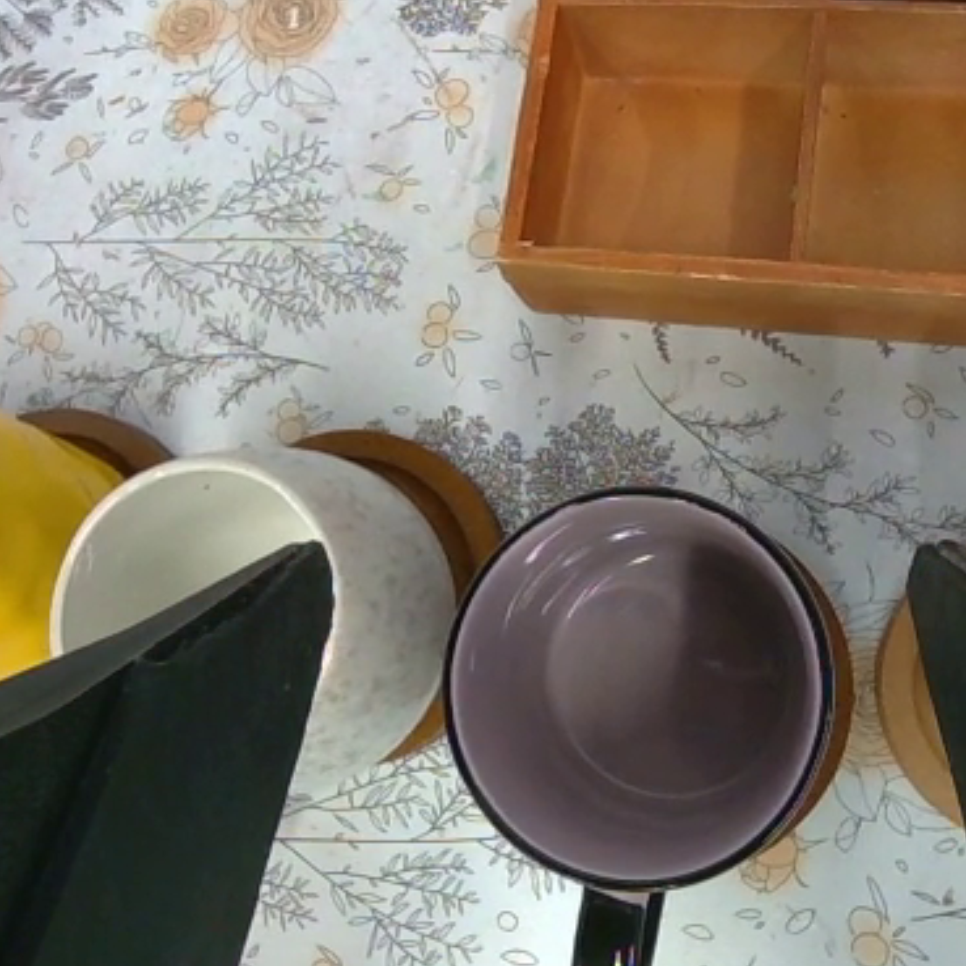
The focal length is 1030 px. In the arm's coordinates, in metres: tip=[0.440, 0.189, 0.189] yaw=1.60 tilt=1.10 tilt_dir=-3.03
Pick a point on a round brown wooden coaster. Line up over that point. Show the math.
Round brown wooden coaster: at (448, 501)
Spot straight below the gripper: (714, 621)
Error right in the image ≈ -0.085 m
Error up in the image ≈ 0.038 m
Image right, in the arm's axes = (cos(yaw), sin(yaw)) = (cos(1.60), sin(1.60)) = (-0.029, 1.000)
Image up, in the arm's axes = (-sin(yaw), cos(yaw)) = (-1.000, -0.029)
Move = error right · image right + error up · image up = -0.085 · (-0.029, 1.000) + 0.038 · (-1.000, -0.029) = (-0.036, -0.086) m
Goal = tip + move = (0.440, 0.189) + (-0.036, -0.086) = (0.404, 0.103) m
Distance to move = √((-0.036)² + (-0.086)²) = 0.093 m
Lined up already (within 0.02 m)? 0.093 ≥ 0.02, so no
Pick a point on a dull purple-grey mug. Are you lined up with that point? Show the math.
Dull purple-grey mug: at (642, 666)
Spot straight below the gripper: (714, 621)
Error right in the image ≈ -0.022 m
Error up in the image ≈ -0.013 m
Image right, in the arm's axes = (cos(yaw), sin(yaw)) = (cos(1.60), sin(1.60)) = (-0.029, 1.000)
Image up, in the arm's axes = (-sin(yaw), cos(yaw)) = (-1.000, -0.029)
Move = error right · image right + error up · image up = -0.022 · (-0.029, 1.000) + (-0.013) · (-1.000, -0.029) = (0.014, -0.022) m
Goal = tip + move = (0.440, 0.189) + (0.014, -0.022) = (0.454, 0.167) m
Distance to move = √(0.014² + (-0.022)²) = 0.026 m
Lined up (within 0.02 m)? 0.026 ≥ 0.02, so no
